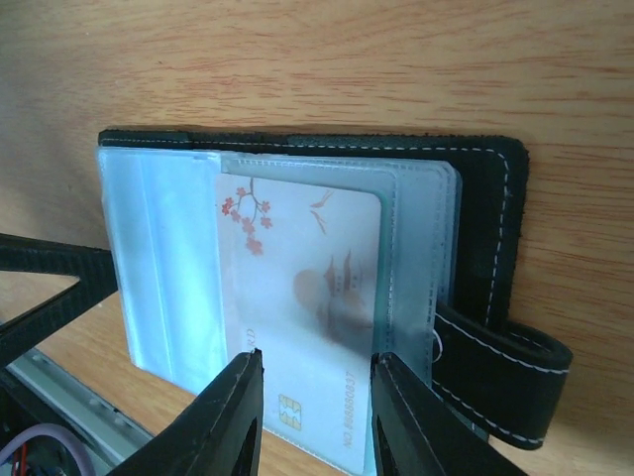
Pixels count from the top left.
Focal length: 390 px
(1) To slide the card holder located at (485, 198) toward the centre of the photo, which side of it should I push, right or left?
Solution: right
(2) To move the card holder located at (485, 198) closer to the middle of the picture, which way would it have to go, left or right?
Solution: left
